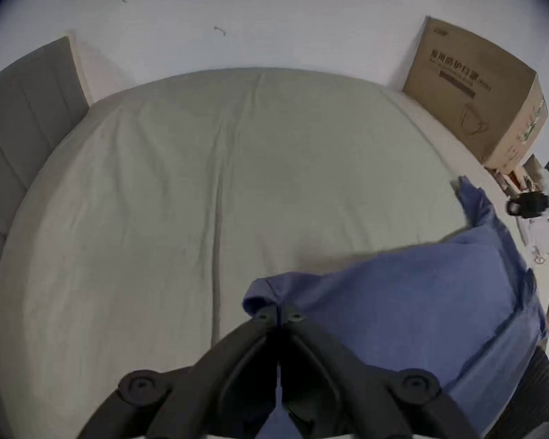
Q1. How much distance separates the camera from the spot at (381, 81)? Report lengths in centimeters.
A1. about 74.2 cm

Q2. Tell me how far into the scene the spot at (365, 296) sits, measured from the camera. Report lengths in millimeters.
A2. about 189 mm

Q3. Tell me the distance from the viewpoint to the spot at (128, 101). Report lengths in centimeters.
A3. about 48.1 cm

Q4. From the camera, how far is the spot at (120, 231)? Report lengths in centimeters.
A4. about 21.4 cm

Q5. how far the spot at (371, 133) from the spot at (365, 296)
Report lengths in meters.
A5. about 0.365 m

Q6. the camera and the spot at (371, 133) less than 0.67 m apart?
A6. yes

